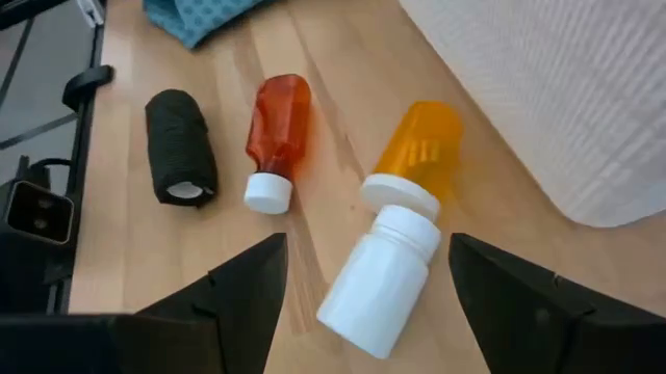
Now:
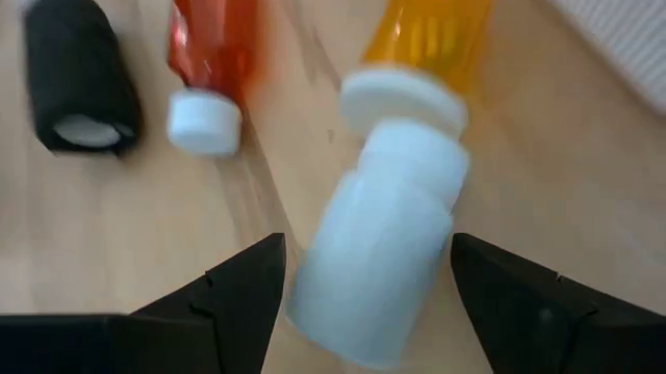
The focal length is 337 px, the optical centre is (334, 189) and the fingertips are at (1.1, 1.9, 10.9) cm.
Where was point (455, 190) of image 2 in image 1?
[431, 254]
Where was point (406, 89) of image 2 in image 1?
[404, 190]
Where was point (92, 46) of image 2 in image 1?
[195, 134]
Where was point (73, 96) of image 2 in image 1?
[183, 167]
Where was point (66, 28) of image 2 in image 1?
[181, 122]
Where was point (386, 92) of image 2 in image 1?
[392, 189]
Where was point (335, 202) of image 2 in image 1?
[356, 251]
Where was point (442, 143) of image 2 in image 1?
[423, 224]
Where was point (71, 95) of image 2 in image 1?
[182, 167]
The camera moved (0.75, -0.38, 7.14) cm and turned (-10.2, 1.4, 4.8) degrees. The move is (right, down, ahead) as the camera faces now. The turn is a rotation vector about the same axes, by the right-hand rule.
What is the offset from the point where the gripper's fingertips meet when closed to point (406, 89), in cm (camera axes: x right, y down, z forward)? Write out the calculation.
In image 1: (404, 190)
Lens distortion: small
With the camera's turn undone = (404, 190) rotated by (10.2, -1.4, -4.8) degrees = (394, 124)
Shift in y = 124 - 89 = 35 px
Pixels from centre = 124 - 189 = -65 px
Depth = (focal length * move down - pixels from centre * move ahead) / shift = (337 * (-0.38) - (-65) * 7.14) / 35 = (-128.06 - (-464.1)) / 35 = 336.04 / 35 = 9.6 cm
Right of the camera = (x - centre x) * depth / focal length = (406 - 334) * 9.6 / 337 = 2.1 cm
Down from the camera = (y - centre y) * depth / focal length = (89 - 189) * 9.6 / 337 = -2.8 cm
From the fingertips = (right, down, depth) - fingertips = (2.1, -2.8, 9.6) - (1.1, 1.9, 10.9) = (1.0, -4.7, -1.3) cm
Is that point where the fingertips would close? no
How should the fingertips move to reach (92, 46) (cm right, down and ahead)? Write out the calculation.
In image 1: (195, 134)
Lens distortion: small
With the camera's turn undone = (195, 134) rotated by (10.2, -1.4, -4.8) degrees = (172, 82)
Shift in x = 172 - 92 = 80 px
Pixels from centre = 172 - 334 = -162 px
Depth = (focal length * move right - pixels from centre * move ahead) / shift = (337 * 0.75 - (-162) * 7.14) / 80 = (252.75 - (-1156.68)) / 80 = 1409.43 / 80 = 17.6 cm
Right of the camera ~ -12.8 cm
Down from the camera ~ -7.6 cm
From the fingertips = (right, down, depth) - fingertips = (-12.8, -7.6, 17.6) - (1.1, 1.9, 10.9) = (-13.9, -9.5, 6.7) cm
Is that point where the fingertips would close? no
